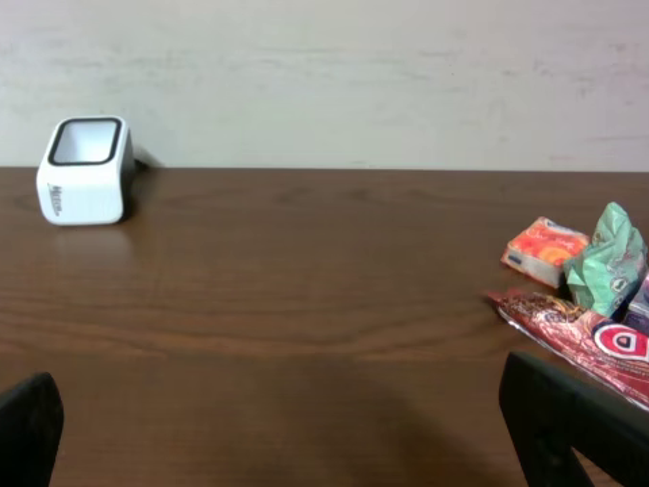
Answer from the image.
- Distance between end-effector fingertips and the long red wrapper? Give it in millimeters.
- 315 millimeters
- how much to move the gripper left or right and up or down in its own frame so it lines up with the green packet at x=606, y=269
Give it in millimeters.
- Right 259 millimeters; down 87 millimeters
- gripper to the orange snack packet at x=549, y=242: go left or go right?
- Right
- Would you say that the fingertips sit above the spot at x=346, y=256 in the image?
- No
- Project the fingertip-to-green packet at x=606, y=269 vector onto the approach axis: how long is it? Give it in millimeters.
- 225 millimeters
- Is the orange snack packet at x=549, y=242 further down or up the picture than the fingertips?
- Up
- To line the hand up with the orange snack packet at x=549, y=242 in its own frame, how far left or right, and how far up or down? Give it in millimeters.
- Right 254 millimeters; down 94 millimeters
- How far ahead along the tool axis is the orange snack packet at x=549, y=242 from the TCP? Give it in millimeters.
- 289 millimeters
